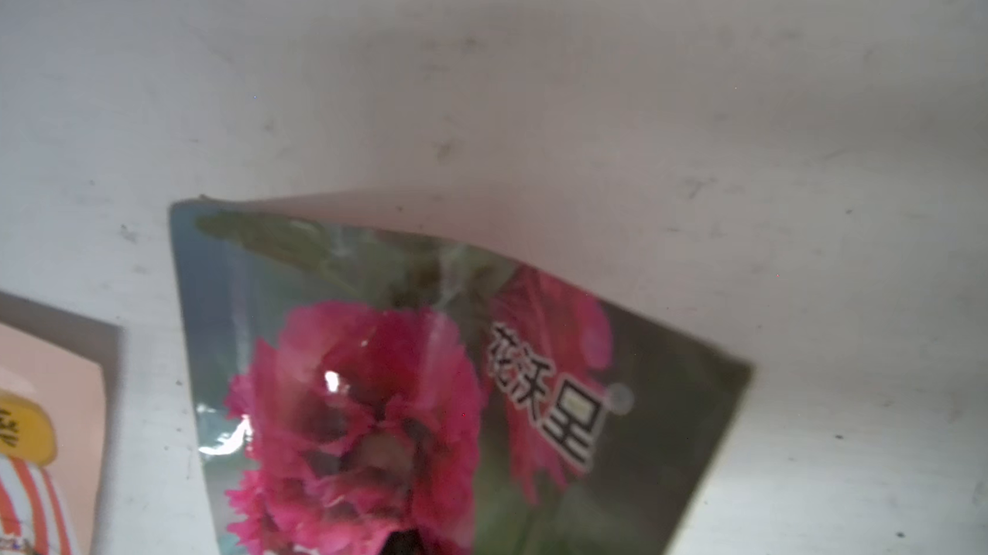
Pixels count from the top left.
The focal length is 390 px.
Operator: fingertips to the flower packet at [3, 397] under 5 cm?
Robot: Nope.
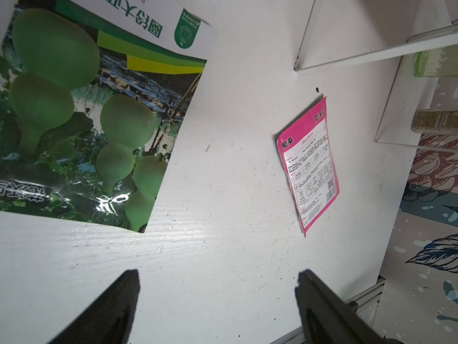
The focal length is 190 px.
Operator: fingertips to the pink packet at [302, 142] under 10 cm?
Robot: Nope.
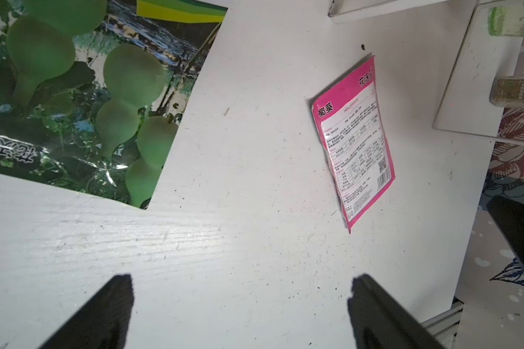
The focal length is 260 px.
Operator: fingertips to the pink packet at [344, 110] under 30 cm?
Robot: Yep.
